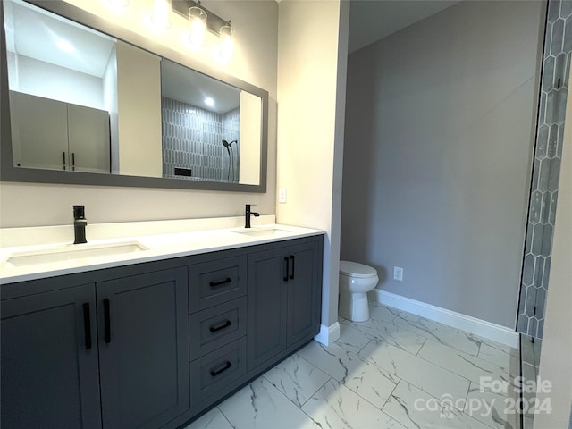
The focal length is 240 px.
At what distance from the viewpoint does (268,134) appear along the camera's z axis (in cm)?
195

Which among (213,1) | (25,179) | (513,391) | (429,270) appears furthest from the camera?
(429,270)

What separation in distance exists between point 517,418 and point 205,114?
2.36m

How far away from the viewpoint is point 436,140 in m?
2.02

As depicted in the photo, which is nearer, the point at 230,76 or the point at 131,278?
the point at 131,278

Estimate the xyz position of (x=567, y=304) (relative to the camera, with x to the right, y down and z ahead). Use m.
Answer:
(0.80, 0.25, 0.69)

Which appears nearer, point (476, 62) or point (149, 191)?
point (149, 191)

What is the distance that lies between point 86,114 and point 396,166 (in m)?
2.27

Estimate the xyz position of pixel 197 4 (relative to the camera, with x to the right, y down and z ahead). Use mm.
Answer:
(-539, -1289, 1487)

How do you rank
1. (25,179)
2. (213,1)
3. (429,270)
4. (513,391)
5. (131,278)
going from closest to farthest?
(131,278)
(25,179)
(513,391)
(213,1)
(429,270)

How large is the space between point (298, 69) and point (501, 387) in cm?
239

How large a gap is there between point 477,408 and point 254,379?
1.15m

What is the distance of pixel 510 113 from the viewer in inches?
67.0

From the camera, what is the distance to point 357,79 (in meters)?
2.50

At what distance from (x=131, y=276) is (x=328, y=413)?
1107mm

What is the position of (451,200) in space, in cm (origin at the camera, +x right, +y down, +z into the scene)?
(135, -11, 197)

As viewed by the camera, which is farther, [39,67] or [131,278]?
[39,67]

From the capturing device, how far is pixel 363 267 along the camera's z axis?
7.06 ft

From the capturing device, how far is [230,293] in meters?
1.17

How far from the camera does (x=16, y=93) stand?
1.02 meters

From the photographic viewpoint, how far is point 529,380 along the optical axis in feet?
4.41

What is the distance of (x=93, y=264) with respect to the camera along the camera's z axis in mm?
774

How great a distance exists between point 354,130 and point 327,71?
3.33 feet
